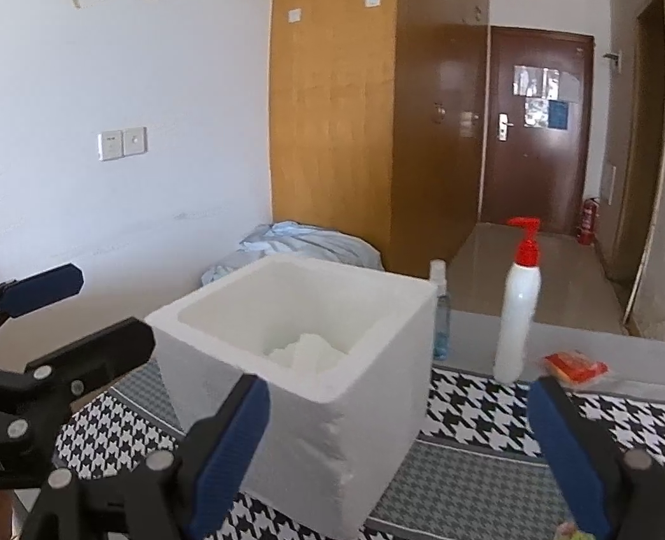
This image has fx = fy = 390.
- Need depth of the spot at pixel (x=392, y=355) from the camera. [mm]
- I'd estimate 249 mm.
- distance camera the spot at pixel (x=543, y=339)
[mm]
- Somewhere near 496 mm.
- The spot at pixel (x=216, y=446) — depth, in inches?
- I'd say 3.2 in.
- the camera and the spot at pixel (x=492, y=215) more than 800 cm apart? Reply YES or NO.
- NO
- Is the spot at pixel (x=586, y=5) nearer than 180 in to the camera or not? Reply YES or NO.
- YES
